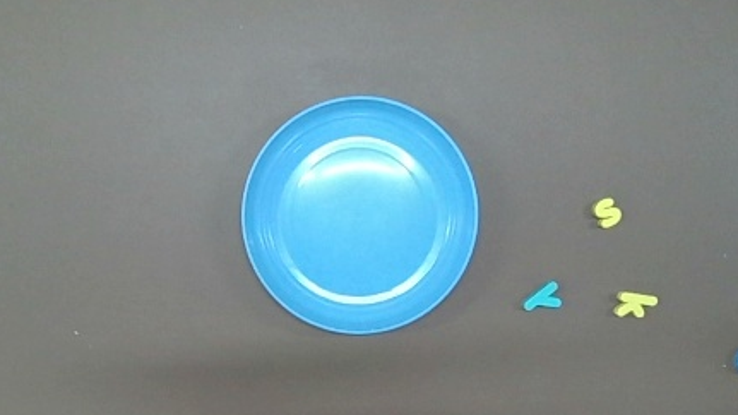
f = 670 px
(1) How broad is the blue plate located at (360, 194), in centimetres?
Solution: Something like 19.6 cm.
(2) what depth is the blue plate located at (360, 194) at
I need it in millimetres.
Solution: 571 mm, roughly.
